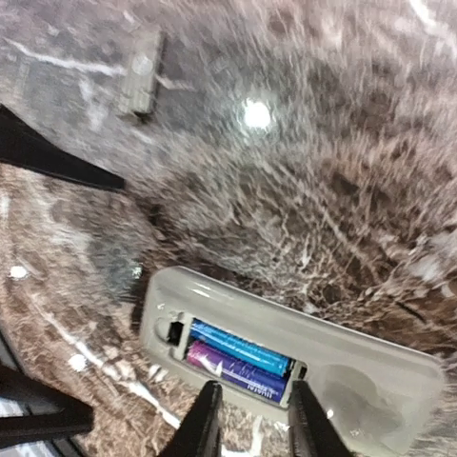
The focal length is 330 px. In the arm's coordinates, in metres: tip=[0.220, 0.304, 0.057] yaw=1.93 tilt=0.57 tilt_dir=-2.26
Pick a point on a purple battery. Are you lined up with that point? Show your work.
Purple battery: at (219, 364)
Spot straight below the gripper: (277, 367)
Error right in the picture ≈ -0.024 m
Error up in the picture ≈ -0.001 m
Picture right, in the arm's axes = (cos(yaw), sin(yaw)) = (cos(1.93), sin(1.93)) = (-0.352, 0.936)
Picture up, in the arm's axes = (-sin(yaw), cos(yaw)) = (-0.936, -0.352)
Move = error right × picture right + error up × picture up = -0.024 × (-0.352, 0.936) + (-0.001) × (-0.936, -0.352) = (0.009, -0.022) m
Target = tip + move = (0.220, 0.304) + (0.009, -0.022) = (0.229, 0.282) m
Length of the move = √(0.009² + (-0.022)²) = 0.024 m
Lined up (within 0.02 m)? 0.024 ≥ 0.02, so no
